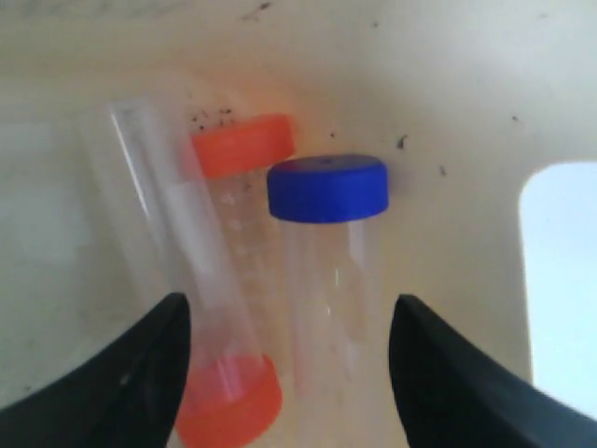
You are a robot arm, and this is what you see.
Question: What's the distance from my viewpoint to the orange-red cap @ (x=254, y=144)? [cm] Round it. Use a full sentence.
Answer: From the lens, the orange-red cap @ (x=254, y=144) is about 14 cm away.

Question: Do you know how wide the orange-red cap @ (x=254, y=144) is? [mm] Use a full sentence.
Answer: Measured across, the orange-red cap @ (x=254, y=144) comes to 14 mm.

